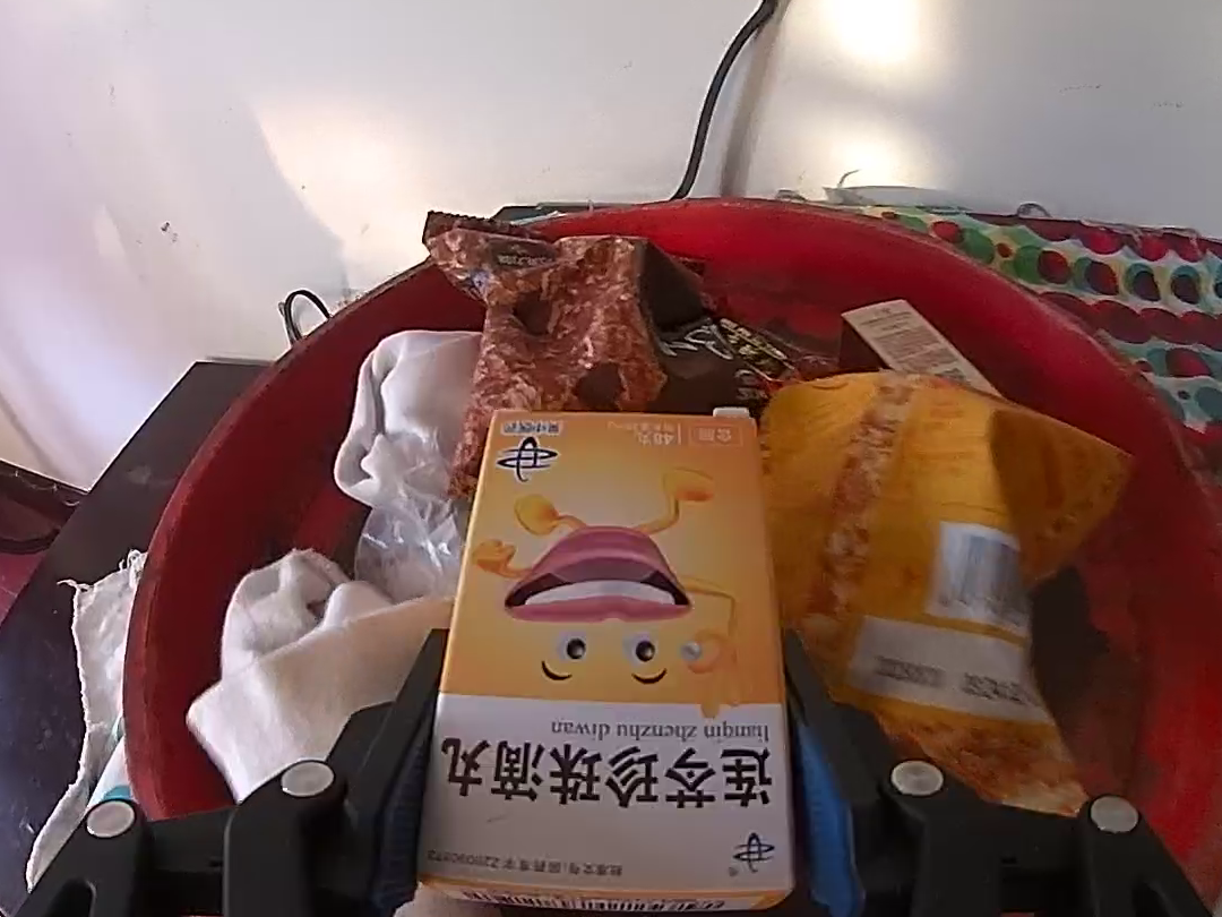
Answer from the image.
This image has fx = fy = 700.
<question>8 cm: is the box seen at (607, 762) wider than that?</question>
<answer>No</answer>
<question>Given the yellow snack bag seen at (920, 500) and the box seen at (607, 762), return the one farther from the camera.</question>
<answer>The yellow snack bag</answer>
